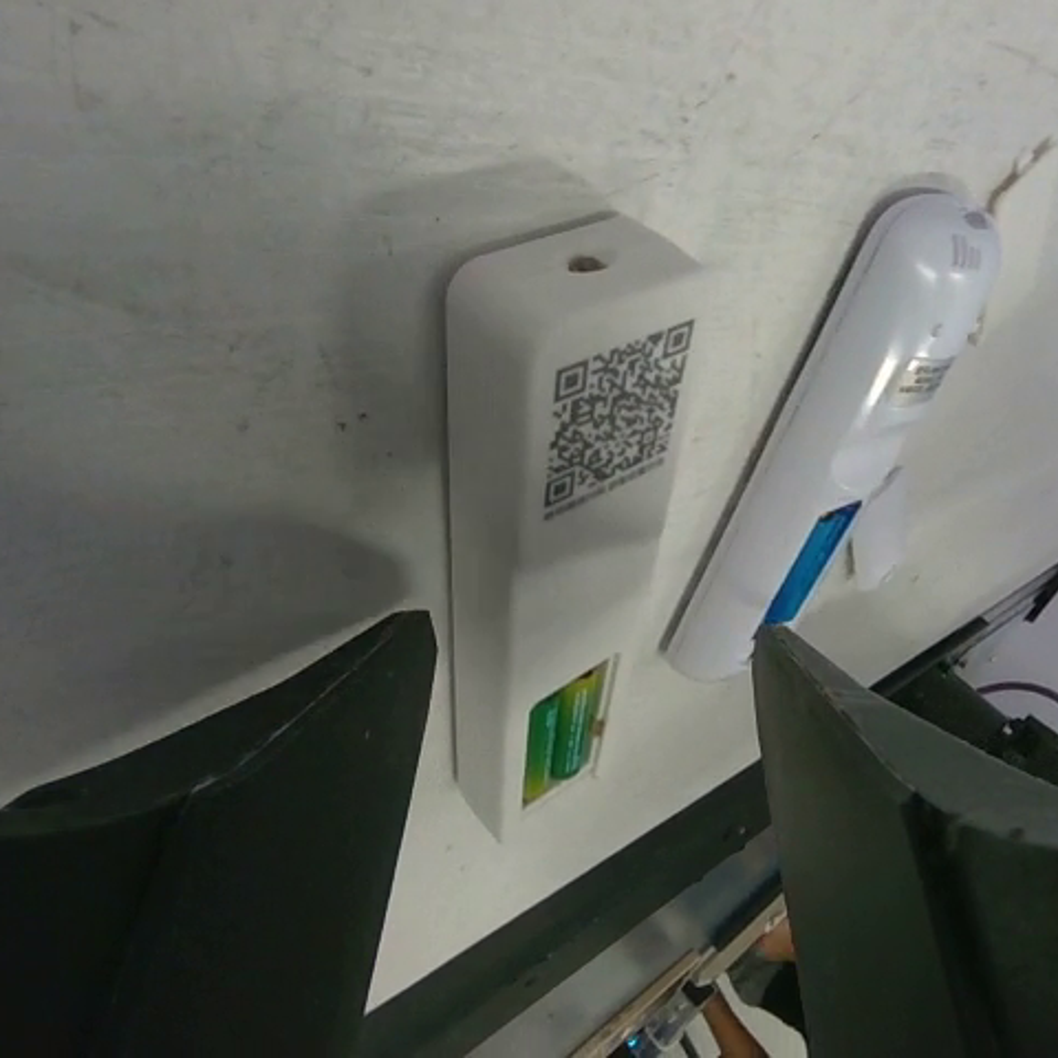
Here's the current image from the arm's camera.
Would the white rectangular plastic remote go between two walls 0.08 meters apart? Yes.
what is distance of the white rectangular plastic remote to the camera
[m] ~0.133 meters.
